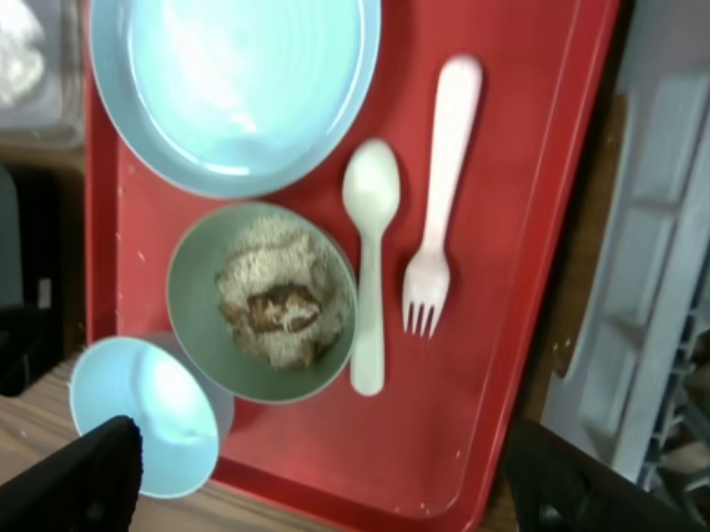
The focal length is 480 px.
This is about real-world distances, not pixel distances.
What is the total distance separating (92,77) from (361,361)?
0.26 metres

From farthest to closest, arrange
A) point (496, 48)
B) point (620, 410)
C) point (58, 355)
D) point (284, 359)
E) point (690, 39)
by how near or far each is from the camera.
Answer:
point (58, 355) → point (284, 359) → point (496, 48) → point (620, 410) → point (690, 39)

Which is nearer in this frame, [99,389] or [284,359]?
[284,359]

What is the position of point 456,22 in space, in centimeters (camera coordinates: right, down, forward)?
(5.3, -12.9, 25.6)

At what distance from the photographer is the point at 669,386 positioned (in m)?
0.18

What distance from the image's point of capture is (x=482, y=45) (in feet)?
0.84

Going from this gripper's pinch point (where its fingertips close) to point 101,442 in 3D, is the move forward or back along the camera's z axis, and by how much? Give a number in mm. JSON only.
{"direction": "back", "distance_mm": 18}

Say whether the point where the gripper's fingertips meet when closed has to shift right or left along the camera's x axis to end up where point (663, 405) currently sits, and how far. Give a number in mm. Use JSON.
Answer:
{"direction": "right", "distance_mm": 121}

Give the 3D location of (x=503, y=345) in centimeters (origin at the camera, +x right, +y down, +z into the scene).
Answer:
(8.7, 4.7, 28.9)

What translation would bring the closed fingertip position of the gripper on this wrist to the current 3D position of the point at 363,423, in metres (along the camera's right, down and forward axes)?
(0.012, 0.072, 0.231)

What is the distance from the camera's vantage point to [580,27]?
0.794 feet

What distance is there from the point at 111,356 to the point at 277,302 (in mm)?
137

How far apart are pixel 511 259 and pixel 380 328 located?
8.7 centimetres

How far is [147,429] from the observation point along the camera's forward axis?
0.37 m

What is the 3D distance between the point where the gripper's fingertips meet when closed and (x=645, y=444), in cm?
15.1

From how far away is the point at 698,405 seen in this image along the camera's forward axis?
0.26m

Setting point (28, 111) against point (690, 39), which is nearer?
point (690, 39)

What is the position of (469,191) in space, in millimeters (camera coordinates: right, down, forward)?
(64, -42, 275)

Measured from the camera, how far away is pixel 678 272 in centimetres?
17.1

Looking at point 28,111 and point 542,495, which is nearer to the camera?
point 542,495

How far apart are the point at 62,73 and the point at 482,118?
0.28m

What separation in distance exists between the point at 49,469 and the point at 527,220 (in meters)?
0.25

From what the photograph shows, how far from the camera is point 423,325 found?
11.59 inches

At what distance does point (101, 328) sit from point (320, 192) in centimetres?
20.2

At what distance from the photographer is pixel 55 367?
385 mm

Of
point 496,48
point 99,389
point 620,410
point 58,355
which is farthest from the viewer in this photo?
point 58,355

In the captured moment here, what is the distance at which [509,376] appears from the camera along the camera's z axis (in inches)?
11.06
